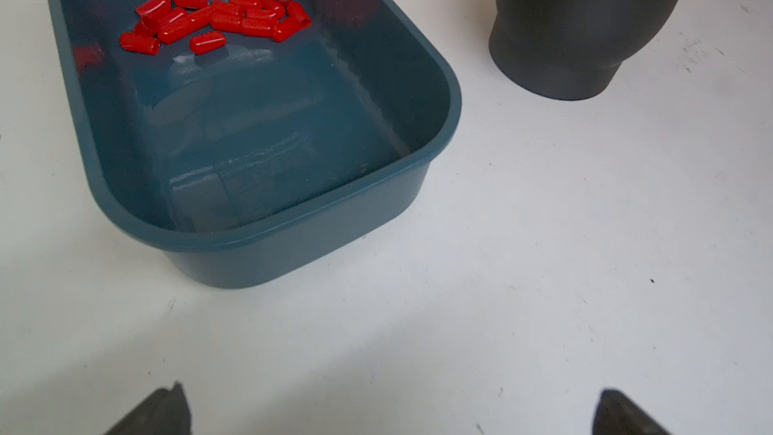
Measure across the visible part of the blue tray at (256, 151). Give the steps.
Real size ≈ 16.5 cm
Opposite edges: (75, 127), (432, 46)
Size in the image = √((432 − 75)² + (127 − 46)²) = 366 px
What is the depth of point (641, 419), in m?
0.082
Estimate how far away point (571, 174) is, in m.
0.266
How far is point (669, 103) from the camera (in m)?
0.317
